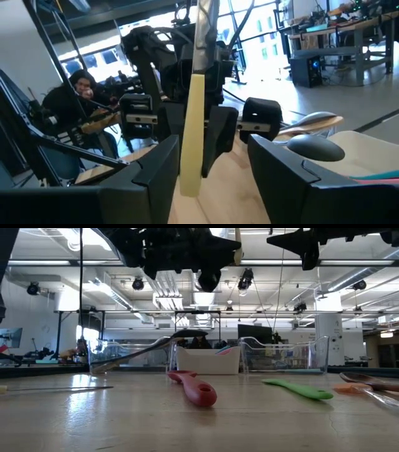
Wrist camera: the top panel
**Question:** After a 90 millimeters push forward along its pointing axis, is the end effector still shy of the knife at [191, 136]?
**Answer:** no

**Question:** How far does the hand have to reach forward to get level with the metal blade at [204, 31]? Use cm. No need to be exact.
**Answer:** 12

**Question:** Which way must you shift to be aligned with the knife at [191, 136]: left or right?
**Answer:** left

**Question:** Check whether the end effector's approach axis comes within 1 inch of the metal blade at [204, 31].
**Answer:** no

